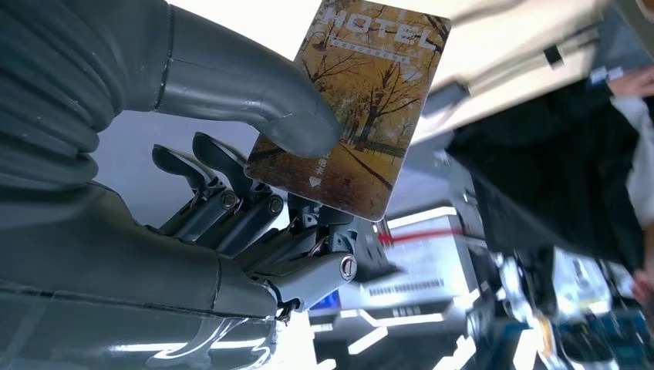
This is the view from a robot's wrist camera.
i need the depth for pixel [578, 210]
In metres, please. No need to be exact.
0.66 metres.

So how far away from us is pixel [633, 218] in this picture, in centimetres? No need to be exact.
63 centimetres.

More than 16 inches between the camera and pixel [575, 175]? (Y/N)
Y.

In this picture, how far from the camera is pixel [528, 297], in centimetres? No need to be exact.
170 centimetres.

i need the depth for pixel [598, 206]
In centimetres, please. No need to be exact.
65 centimetres.

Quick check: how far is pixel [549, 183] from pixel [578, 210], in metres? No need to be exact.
0.07 metres.

